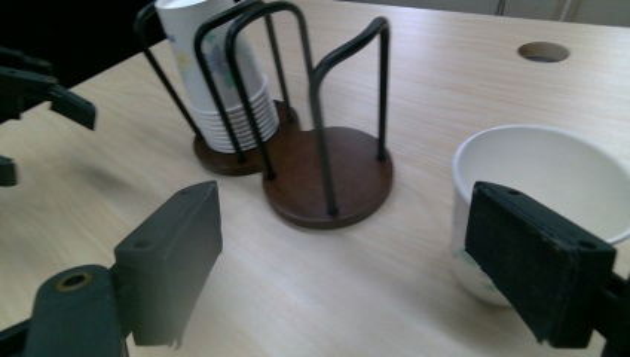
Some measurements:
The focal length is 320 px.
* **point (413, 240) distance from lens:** 218 mm
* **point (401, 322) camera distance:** 183 mm
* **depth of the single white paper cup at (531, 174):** 177 mm
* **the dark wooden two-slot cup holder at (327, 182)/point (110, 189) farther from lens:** point (110, 189)
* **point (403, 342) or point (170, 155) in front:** point (403, 342)
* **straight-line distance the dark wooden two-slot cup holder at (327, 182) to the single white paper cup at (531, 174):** 115 mm
